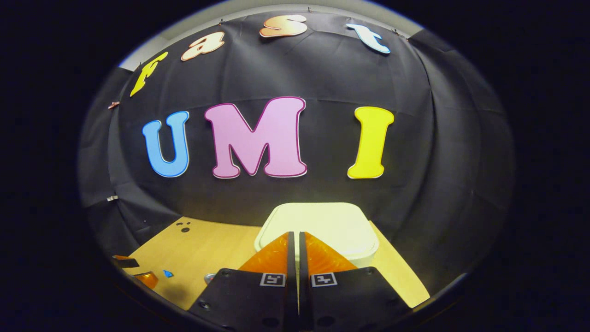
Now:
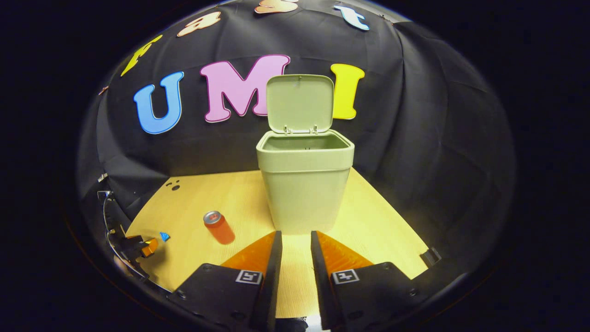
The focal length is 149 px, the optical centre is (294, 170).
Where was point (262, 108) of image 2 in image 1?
[274, 168]
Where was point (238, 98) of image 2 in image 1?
[248, 154]
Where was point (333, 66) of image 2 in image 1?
[357, 111]
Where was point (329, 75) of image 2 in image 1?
[353, 122]
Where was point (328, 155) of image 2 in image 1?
hidden
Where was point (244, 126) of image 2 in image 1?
[256, 185]
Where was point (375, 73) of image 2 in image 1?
[405, 114]
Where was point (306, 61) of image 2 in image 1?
[325, 104]
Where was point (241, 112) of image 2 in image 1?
[251, 171]
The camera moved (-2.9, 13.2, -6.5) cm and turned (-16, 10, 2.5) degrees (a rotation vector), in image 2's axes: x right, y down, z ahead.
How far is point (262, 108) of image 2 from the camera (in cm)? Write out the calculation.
Match in image 1: (274, 168)
Lens distortion: too large to triangulate
Depth by eye ≈ 53.1 cm
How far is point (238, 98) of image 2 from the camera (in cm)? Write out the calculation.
Match in image 1: (248, 154)
Lens distortion: too large to triangulate
Depth by eye ≈ 48.5 cm
